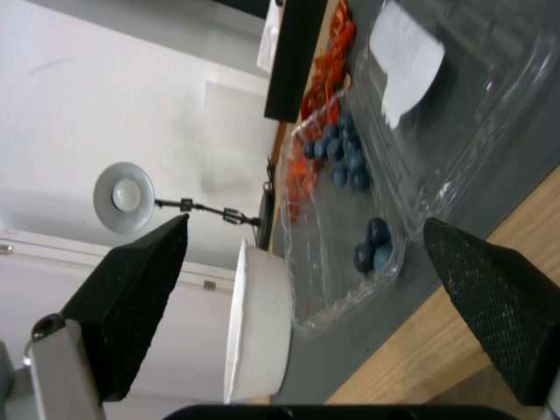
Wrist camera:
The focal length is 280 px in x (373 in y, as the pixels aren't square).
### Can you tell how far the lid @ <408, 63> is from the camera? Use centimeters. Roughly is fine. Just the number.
23

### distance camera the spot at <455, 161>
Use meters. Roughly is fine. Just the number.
0.18

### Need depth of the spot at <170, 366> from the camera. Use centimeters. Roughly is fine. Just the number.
106

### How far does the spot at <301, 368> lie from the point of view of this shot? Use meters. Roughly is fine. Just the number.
0.40

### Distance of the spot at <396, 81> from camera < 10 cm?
Nope.

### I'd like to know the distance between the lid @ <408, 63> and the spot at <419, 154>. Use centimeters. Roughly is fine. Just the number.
6

